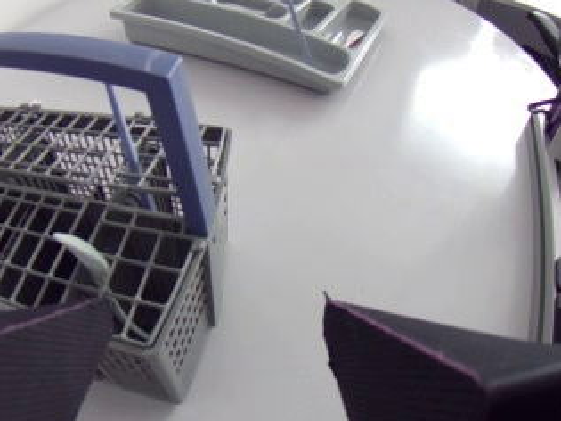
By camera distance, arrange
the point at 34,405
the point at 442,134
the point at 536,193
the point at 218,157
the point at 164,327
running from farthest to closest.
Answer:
the point at 442,134 > the point at 536,193 > the point at 218,157 > the point at 164,327 > the point at 34,405

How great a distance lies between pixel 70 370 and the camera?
0.079m

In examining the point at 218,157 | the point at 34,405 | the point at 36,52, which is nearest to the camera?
the point at 34,405

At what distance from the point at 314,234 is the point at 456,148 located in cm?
22.6

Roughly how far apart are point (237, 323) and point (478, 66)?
58.0 centimetres

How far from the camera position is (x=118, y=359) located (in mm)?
178

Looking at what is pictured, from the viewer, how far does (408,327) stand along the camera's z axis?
73mm

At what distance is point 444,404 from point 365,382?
31 millimetres

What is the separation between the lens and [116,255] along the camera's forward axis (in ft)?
0.599

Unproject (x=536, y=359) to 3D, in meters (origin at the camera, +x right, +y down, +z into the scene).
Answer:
(0.037, 0.021, 0.046)

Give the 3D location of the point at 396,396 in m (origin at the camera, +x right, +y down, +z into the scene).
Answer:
(0.021, 0.033, 0.064)

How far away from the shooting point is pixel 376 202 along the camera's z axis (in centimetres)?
38.1

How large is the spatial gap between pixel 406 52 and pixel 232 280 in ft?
1.573

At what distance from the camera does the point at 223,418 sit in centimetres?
24.6

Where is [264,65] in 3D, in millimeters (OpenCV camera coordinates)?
(-18, -182, 484)

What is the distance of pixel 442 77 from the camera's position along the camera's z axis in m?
0.553

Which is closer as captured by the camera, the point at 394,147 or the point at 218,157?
the point at 218,157

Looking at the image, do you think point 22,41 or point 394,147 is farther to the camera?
point 394,147

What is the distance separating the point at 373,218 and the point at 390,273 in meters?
0.059

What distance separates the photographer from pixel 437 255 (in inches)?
13.65

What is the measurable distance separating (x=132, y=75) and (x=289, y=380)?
0.224 metres

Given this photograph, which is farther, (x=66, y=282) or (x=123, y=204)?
(x=123, y=204)

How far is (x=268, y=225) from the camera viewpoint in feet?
1.158
